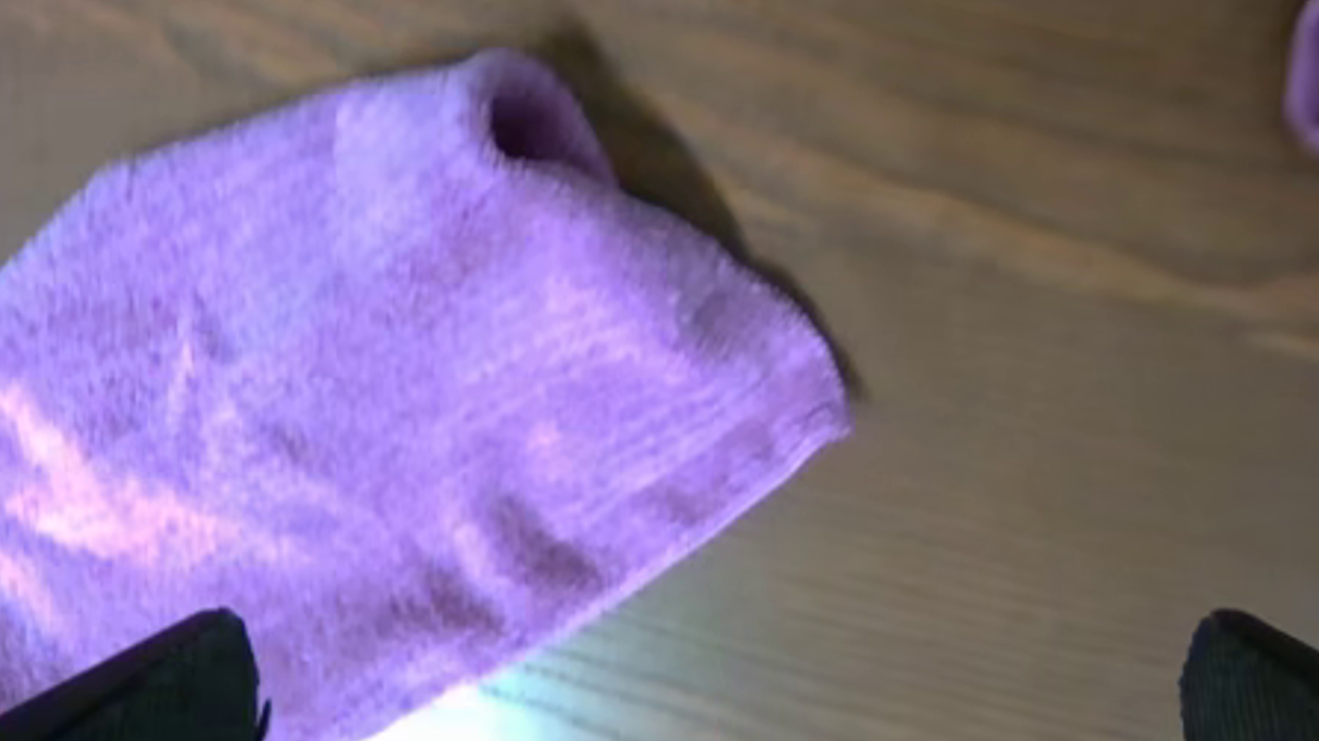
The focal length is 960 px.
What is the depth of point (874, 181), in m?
0.293
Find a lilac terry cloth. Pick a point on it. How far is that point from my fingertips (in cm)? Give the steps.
Where the fingertips would meet: pixel (703, 689), depth ≈ 9.5 cm
Lilac terry cloth: pixel (364, 388), depth ≈ 26.4 cm
Forward = object depth - fingertip depth = 26.4 - 9.5 = 16.9 cm
Right of the fingertips ≈ -9.4 cm
Down from the fingertips ≈ -2.1 cm
Straight-line distance = sqrt(forward^2 + right^2 + down^2) = sqrt(16.9^2 + (-9.4)^2 + (-2.1)^2) = 19.5 cm
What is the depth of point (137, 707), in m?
0.079
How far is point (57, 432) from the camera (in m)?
0.266
